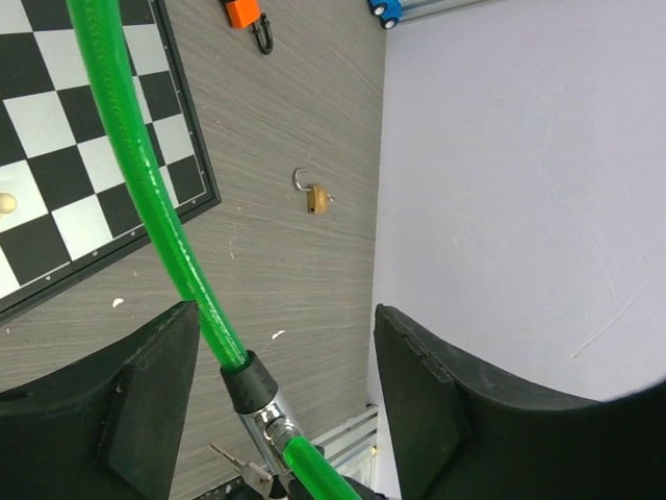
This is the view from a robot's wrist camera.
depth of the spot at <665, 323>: 64.2 centimetres.
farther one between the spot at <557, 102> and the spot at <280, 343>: The spot at <557, 102>.
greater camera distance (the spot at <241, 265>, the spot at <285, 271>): The spot at <285, 271>.
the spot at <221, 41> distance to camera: 44.4 centimetres.
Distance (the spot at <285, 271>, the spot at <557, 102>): 50.6 centimetres.
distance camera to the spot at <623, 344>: 66.0 centimetres.
